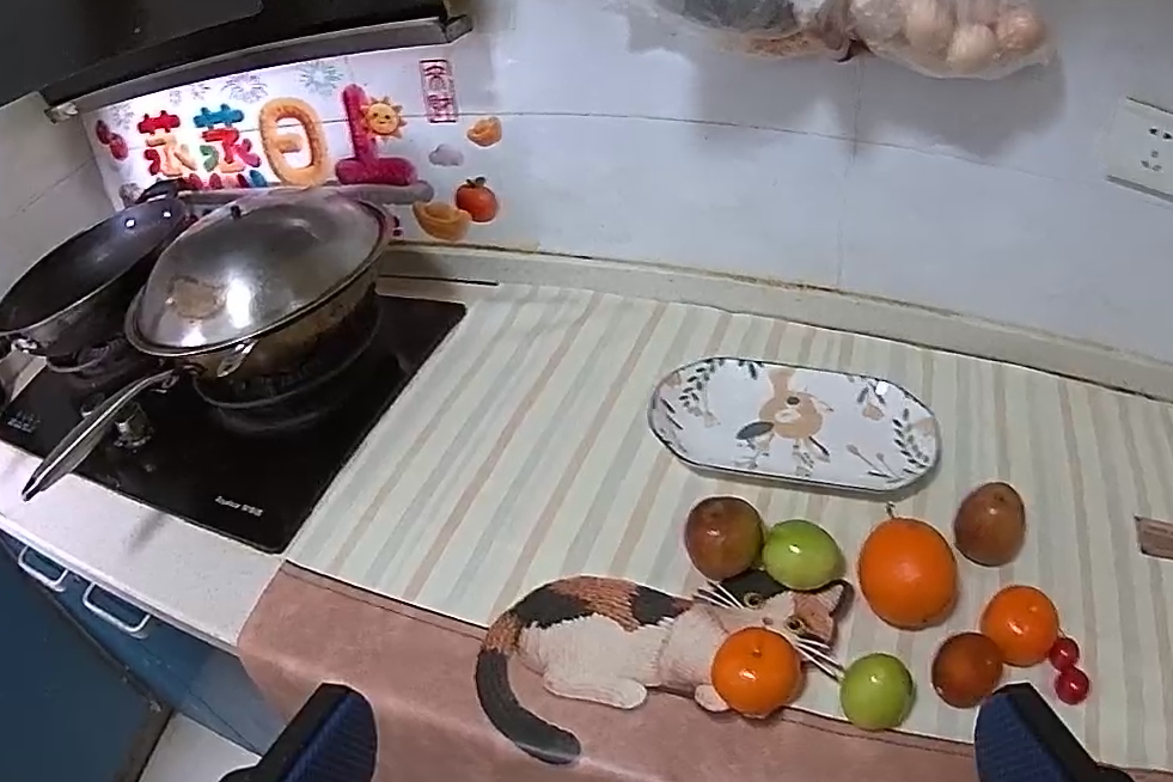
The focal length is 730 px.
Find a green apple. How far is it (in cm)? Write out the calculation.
Location: (796, 550)
Edge pixels: (772, 527), (828, 583)
Span in pixels = sqrt((828 - 772)^2 + (583 - 527)^2) = 79 px
Actual span: about 6.3 cm
Depth = focal length * actual span / span in pixels = 730 * 6.3 / 79 = 58.2 cm
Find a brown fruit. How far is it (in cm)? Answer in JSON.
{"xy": [989, 529], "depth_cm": 56.9}
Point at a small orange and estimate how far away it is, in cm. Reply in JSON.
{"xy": [1022, 621], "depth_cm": 50.7}
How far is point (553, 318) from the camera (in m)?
0.848
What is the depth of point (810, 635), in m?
0.554
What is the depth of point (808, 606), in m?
0.573
